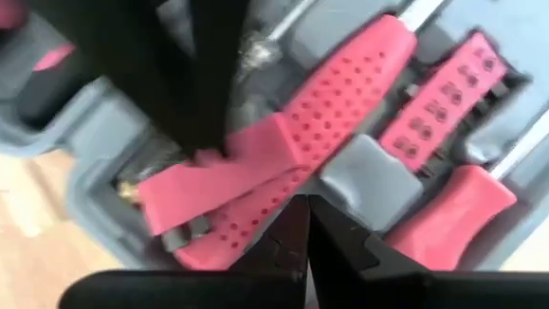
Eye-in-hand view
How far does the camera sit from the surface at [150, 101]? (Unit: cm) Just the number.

7.1

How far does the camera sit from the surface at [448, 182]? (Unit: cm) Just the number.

11.2

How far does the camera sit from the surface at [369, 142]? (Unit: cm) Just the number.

10.8

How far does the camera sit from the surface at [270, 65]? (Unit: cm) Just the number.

10.8

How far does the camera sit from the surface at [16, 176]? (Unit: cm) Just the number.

12.5

